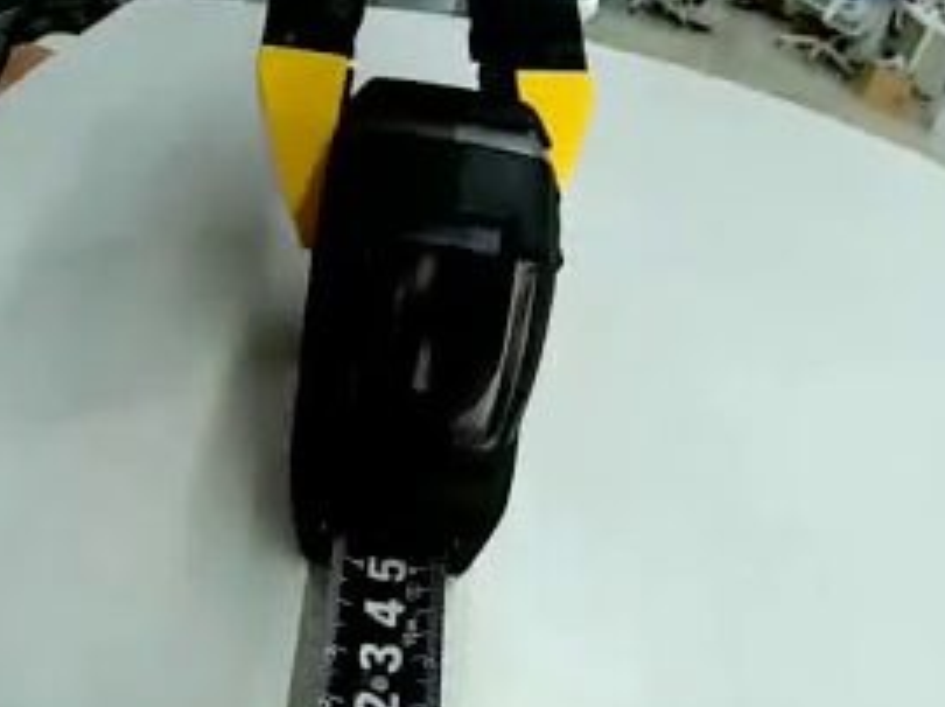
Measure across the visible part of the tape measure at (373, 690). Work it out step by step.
Actual span ≈ 2.2 cm
Opposite edges: (320, 684), (438, 698)
Span in the image = √((438 - 320)² + (698 - 684)²) = 119 px
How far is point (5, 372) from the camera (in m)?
0.196
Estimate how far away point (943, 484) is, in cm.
20.1
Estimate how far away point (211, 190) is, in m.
0.276
